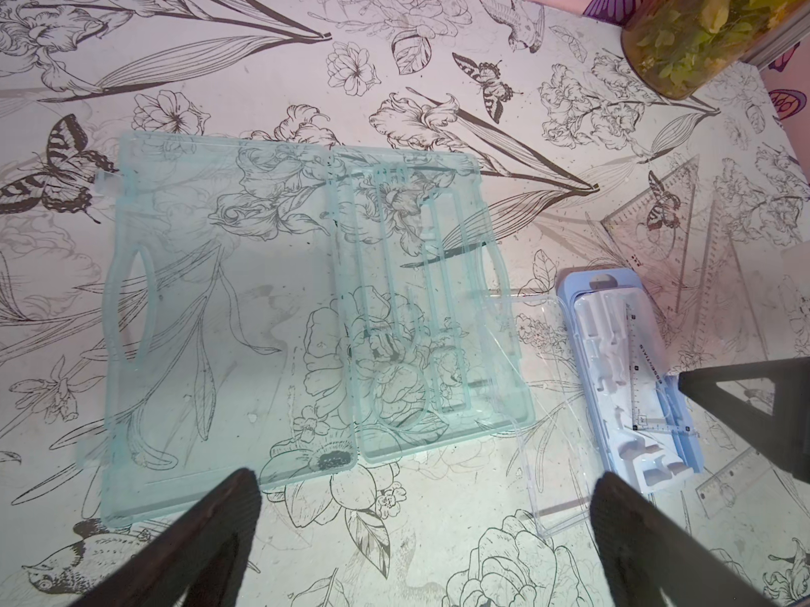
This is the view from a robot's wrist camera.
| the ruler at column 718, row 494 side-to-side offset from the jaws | 11 inches right |
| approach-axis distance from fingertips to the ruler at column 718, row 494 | 6 inches |
